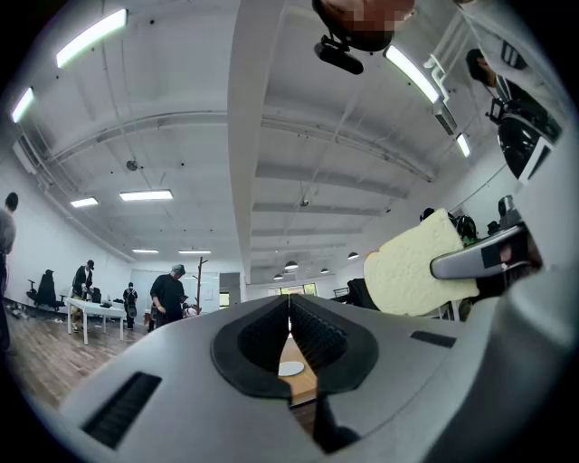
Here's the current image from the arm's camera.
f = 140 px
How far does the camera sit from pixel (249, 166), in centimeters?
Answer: Depth: 112.9cm.
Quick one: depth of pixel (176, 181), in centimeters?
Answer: About 270.5cm from the camera.
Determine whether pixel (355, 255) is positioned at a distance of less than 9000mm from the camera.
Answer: yes
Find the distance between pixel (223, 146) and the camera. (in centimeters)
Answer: That's 229.7cm.
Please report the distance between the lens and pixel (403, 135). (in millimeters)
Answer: Estimated at 2210mm.
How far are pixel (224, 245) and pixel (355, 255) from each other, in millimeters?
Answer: approx 6363mm
